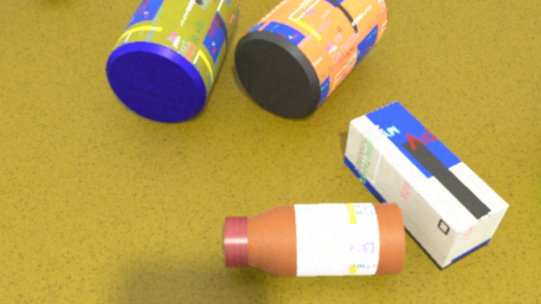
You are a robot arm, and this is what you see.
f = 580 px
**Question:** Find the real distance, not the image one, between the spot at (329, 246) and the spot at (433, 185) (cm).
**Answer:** approx. 7.5 cm

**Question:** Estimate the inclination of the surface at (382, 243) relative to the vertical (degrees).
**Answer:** approx. 50 degrees

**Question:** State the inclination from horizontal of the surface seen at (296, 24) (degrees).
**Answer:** approx. 7 degrees

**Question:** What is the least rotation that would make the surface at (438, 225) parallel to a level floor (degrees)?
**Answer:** approx. 90 degrees

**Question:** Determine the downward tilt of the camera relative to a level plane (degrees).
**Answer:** approx. 48 degrees

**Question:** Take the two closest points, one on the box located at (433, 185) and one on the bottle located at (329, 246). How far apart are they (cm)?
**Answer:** approx. 1.0 cm

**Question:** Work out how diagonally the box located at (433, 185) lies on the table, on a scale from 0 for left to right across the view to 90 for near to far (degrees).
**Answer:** approx. 59 degrees

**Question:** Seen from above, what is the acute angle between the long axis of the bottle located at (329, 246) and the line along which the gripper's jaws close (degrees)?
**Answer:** approx. 1 degree

